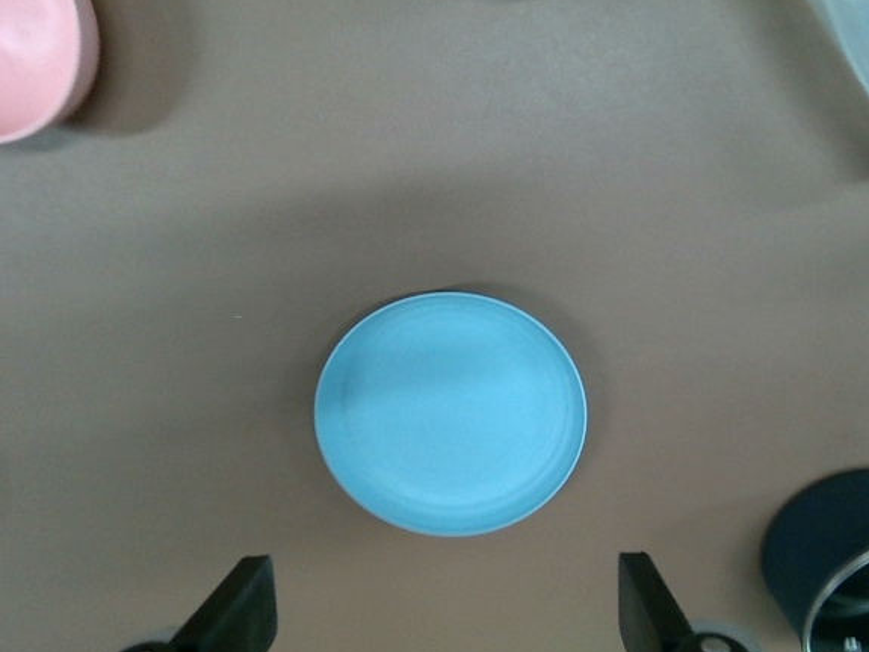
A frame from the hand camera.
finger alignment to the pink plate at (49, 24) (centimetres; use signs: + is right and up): (-25, 23)
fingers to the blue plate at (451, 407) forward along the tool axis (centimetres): 28
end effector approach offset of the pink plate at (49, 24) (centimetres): 21
